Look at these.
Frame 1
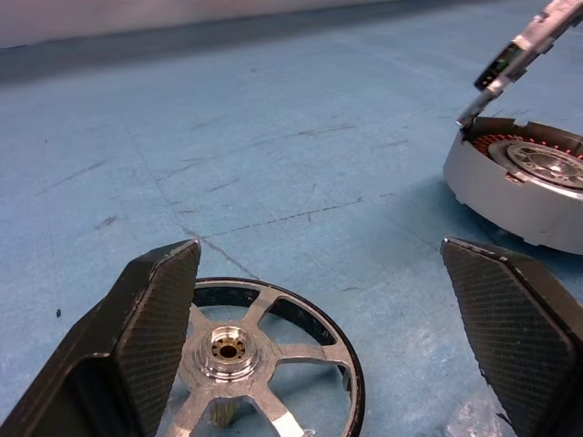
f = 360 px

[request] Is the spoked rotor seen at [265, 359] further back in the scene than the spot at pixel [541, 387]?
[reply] yes
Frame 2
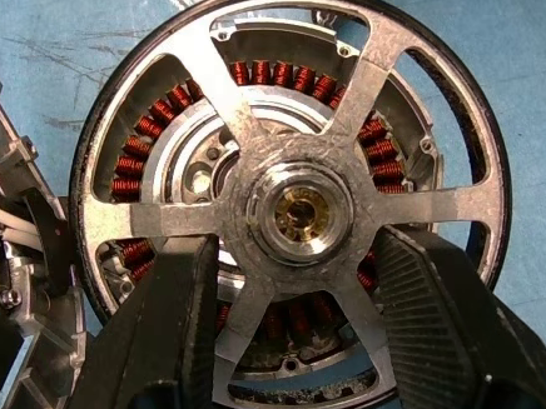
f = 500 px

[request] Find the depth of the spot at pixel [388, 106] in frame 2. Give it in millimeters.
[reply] The scene depth at the spot at pixel [388, 106] in frame 2 is 132mm.
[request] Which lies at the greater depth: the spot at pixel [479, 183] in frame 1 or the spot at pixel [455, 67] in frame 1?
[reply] From the camera's viewpoint, the farther of the spot at pixel [479, 183] in frame 1 and the spot at pixel [455, 67] in frame 1 is the spot at pixel [455, 67] in frame 1.
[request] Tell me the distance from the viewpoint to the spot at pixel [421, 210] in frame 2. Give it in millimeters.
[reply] Measured from the camera, the spot at pixel [421, 210] in frame 2 is 103mm away.
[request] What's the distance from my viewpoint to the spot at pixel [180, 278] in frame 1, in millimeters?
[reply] Along the camera's viewing axis, the spot at pixel [180, 278] in frame 1 is 91mm out.
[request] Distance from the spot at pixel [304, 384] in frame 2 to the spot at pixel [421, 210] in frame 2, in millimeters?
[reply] A straight line from the spot at pixel [421, 210] in frame 2 to the spot at pixel [304, 384] in frame 2 would be 52mm long.
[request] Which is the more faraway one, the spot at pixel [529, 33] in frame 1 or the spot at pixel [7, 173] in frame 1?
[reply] From the camera's viewpoint, the farther of the spot at pixel [529, 33] in frame 1 and the spot at pixel [7, 173] in frame 1 is the spot at pixel [7, 173] in frame 1.
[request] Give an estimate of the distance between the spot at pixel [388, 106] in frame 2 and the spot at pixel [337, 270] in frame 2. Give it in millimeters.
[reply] The estimated distance from the spot at pixel [337, 270] in frame 2 to the spot at pixel [388, 106] in frame 2 is 55mm.
